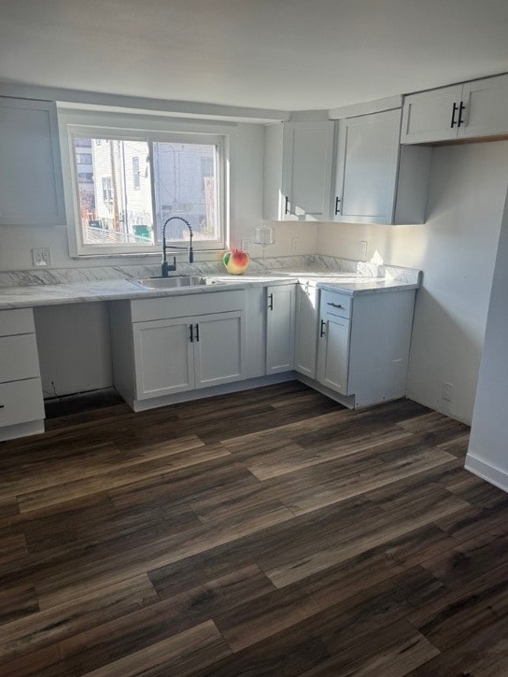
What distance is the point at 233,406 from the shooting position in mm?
3783

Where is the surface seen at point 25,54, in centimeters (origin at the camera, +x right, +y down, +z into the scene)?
(-108, -134, 239)

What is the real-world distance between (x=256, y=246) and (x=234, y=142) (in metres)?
0.87

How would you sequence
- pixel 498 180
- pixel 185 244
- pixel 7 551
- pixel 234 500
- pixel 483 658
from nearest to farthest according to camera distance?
pixel 483 658, pixel 7 551, pixel 234 500, pixel 498 180, pixel 185 244

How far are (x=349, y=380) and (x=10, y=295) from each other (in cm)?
235

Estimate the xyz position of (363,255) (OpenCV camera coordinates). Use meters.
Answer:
(0.90, -0.68, 4.16)

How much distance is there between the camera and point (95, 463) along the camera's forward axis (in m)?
2.95

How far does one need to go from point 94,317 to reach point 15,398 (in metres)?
0.93

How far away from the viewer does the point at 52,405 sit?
3.74 metres

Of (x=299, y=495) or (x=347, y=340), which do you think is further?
(x=347, y=340)

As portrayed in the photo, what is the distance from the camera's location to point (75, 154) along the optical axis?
11.9 feet

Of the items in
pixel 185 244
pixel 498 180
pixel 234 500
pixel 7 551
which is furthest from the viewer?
pixel 185 244

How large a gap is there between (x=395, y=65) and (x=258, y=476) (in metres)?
2.26

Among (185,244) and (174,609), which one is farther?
(185,244)

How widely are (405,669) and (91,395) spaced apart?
2946mm

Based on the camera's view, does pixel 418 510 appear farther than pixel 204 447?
No

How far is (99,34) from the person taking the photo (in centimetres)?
207

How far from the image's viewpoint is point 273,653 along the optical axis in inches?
67.7

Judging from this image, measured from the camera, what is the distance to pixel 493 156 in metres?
3.10

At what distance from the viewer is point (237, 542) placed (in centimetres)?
228

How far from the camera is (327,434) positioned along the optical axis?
131 inches

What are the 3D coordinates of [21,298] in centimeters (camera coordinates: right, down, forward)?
(-143, -25, 310)

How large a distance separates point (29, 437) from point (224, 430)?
127 centimetres
